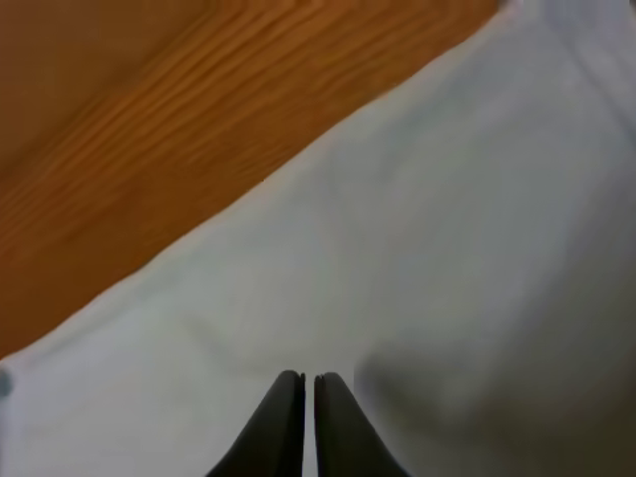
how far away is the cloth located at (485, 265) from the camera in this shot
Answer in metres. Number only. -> 0.12
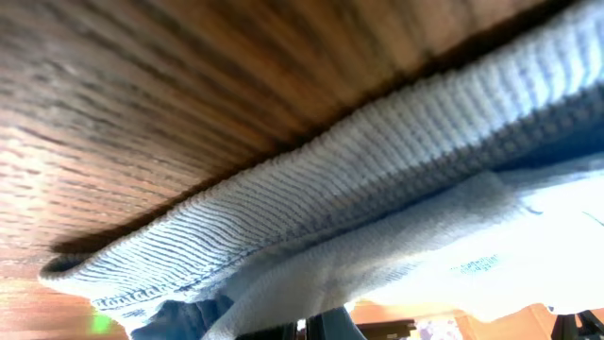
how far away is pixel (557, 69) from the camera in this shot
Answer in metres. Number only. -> 0.04
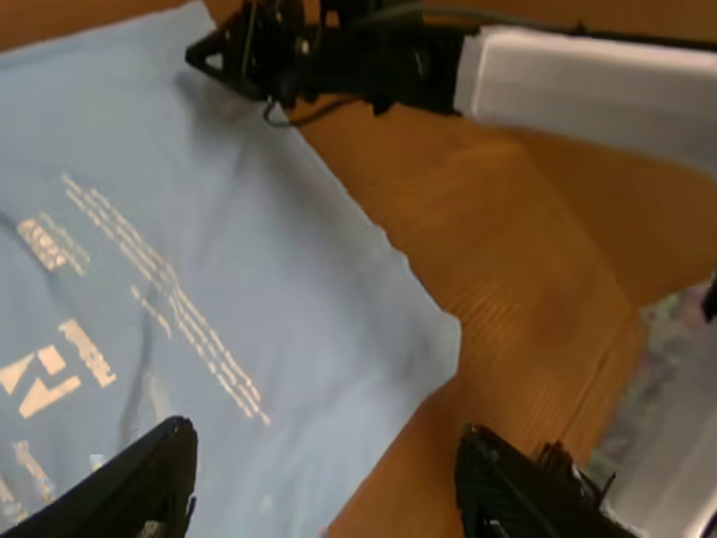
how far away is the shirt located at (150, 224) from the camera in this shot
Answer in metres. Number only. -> 0.42
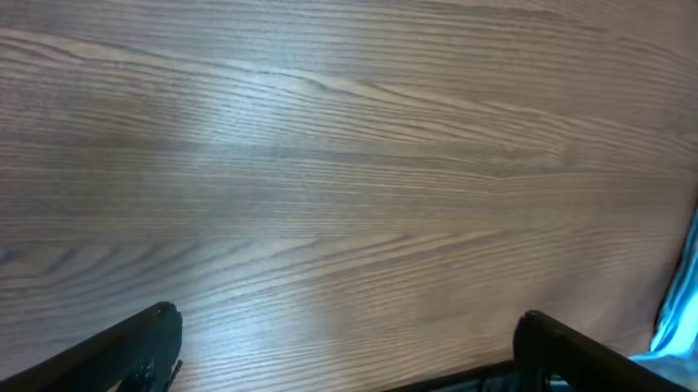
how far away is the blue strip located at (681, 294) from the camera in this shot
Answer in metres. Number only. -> 0.68
